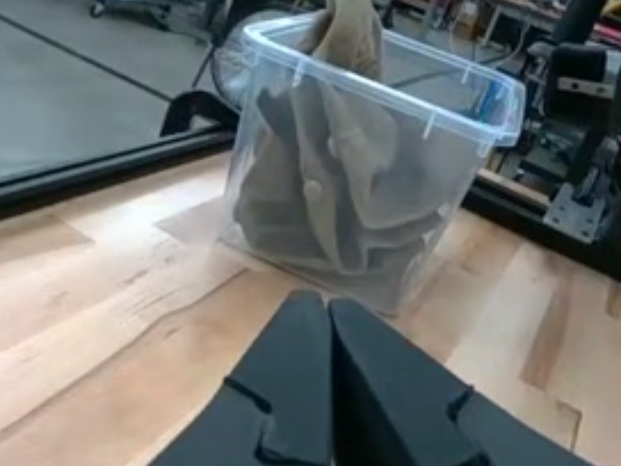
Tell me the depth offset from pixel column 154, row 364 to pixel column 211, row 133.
It's 27 cm farther away.
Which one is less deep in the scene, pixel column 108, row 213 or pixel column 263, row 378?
That would be pixel column 263, row 378.
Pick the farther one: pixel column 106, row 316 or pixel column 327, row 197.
Pixel column 327, row 197, it's more distant.
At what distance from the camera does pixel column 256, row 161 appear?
I'd say 51 cm.
